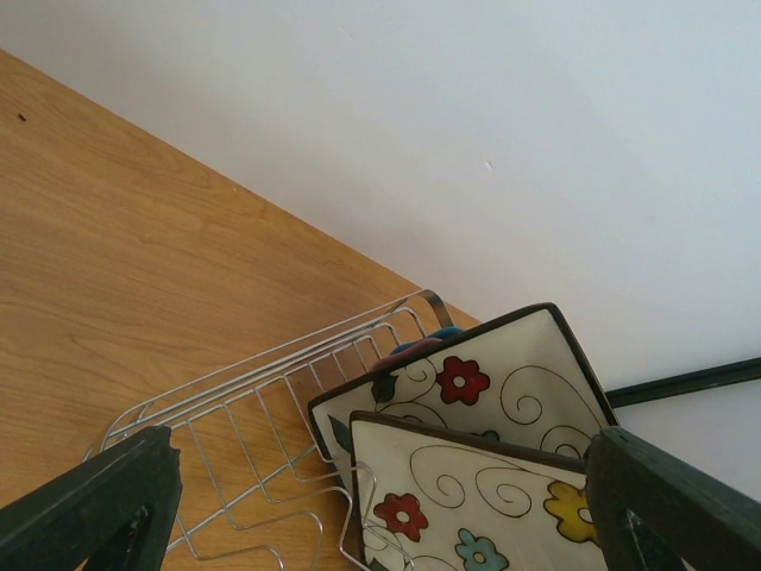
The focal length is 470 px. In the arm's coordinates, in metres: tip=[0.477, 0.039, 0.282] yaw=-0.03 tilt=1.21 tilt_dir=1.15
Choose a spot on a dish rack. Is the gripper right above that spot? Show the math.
Dish rack: at (259, 482)
Where the gripper would land: (35, 549)
Offset right in the picture ~ 0.132 m
Offset up in the picture ~ 0.054 m
Picture right, in the arm's axes = (cos(yaw), sin(yaw)) = (cos(-0.03), sin(-0.03)) = (1.000, -0.030)
Picture up, in the arm's axes = (-sin(yaw), cos(yaw)) = (0.030, 1.000)
Move = offset right * picture right + offset up * picture up = 0.132 * (1.000, -0.030) + 0.054 * (0.030, 1.000) = (0.134, 0.050) m
Target = tip + move = (0.477, 0.039) + (0.134, 0.050) = (0.611, 0.089) m
Length of the move = sqrt(0.134**2 + 0.050**2) = 0.143 m
Lined up (within 0.02 m)? 0.143 >= 0.02, so no
